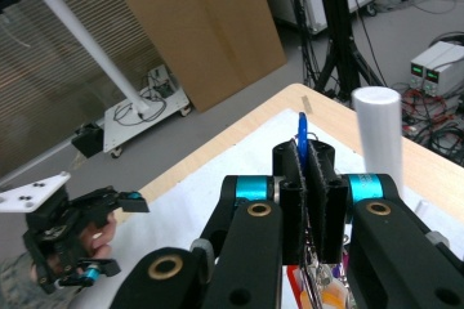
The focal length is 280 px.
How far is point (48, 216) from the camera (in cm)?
32.0
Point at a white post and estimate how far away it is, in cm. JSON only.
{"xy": [379, 135], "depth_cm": 12.9}
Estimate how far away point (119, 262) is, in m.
0.45
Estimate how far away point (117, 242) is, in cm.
48.2
